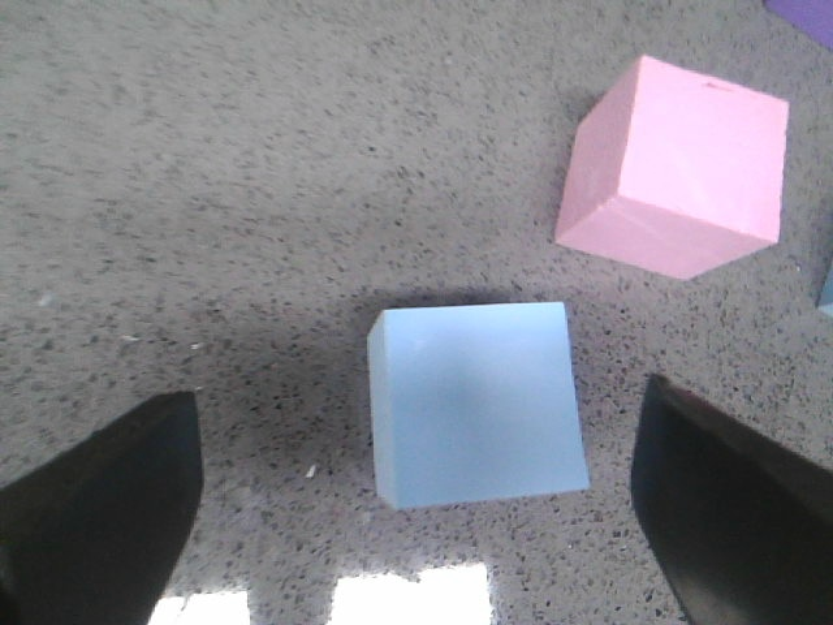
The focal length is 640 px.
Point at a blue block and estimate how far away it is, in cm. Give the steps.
Position in the image: (473, 391)
Edges: (466, 307), (483, 499)
Size in pixels = √((483 - 466)² + (499 - 307)²) = 193 px
True size ≈ 5.9 cm
Depth = focal length · true size / size in pixels = 640 · 5.9 / 193 = 19.6 cm
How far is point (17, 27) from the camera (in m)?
0.27
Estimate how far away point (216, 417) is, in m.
0.24
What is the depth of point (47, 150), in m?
0.26
